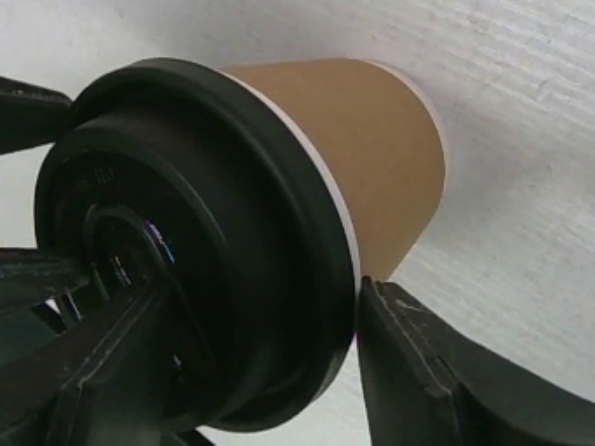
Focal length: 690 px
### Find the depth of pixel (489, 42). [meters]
0.198 meters

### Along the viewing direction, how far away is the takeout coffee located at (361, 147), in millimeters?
161 millimeters

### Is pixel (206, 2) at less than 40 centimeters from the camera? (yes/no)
yes

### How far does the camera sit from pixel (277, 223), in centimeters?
13.2 centimeters

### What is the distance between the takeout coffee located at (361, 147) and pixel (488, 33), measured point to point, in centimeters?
6.6 centimeters

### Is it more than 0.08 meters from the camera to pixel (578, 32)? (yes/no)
yes

